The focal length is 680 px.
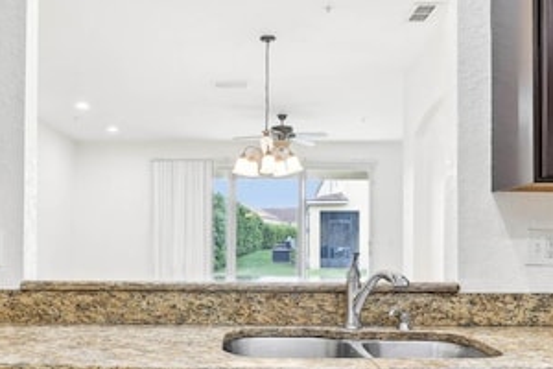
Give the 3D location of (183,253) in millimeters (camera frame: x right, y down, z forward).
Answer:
(-1198, 891, 8637)

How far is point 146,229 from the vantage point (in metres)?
8.71

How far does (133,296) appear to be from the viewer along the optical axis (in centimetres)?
228

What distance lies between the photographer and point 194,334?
2070 millimetres

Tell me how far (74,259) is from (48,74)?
152 inches

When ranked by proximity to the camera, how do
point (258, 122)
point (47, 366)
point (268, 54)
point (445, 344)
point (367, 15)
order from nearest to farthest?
point (47, 366), point (445, 344), point (367, 15), point (268, 54), point (258, 122)

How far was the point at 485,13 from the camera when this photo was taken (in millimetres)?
2413

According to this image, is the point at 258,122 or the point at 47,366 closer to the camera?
the point at 47,366

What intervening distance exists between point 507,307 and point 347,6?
2.17 m

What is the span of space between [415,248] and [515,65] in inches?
122

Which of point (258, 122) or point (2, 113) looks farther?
point (258, 122)

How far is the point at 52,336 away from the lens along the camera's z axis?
6.47 ft

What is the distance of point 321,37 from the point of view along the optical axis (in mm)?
4526

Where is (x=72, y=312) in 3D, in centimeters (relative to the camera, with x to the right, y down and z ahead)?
(-70, 44, 228)

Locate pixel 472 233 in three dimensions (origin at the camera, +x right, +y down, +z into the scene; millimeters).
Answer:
(657, 169, 2341)

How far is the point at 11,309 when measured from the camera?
2.26m

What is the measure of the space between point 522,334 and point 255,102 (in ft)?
15.1

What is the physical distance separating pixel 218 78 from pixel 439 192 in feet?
7.23

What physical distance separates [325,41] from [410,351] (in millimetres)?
2842

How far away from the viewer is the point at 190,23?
4.20m

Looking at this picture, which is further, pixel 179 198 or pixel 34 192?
pixel 179 198

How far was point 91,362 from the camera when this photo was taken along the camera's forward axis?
1.62m

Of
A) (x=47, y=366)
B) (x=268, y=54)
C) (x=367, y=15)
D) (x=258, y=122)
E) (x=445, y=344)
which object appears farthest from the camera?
(x=258, y=122)
